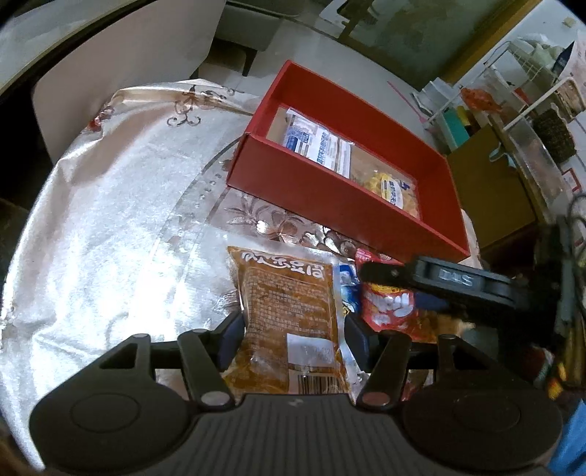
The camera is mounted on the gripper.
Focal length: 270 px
the brown snack packet vs the point at (191,212) nearer camera - the brown snack packet
the red box located at (329,198) z-depth - 24.7 cm
larger camera distance the point at (177,148) or the point at (167,338) - the point at (177,148)
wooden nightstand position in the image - wooden nightstand not found
farther target (the point at (125,119), the point at (431,434)) - the point at (125,119)
